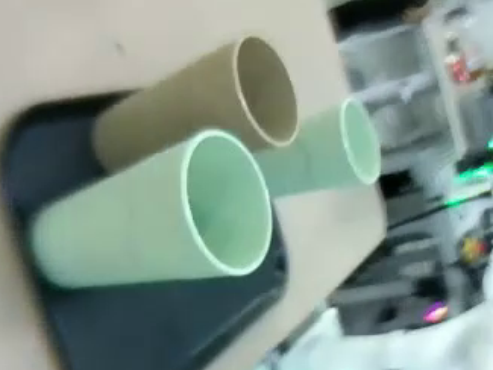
> Give me the width of the cups at pixel (161, 219), please.
Close to 73 millimetres.
> Work out how far the cups at pixel (161, 219) is from the camera's viewpoint.
About 293 millimetres from the camera.
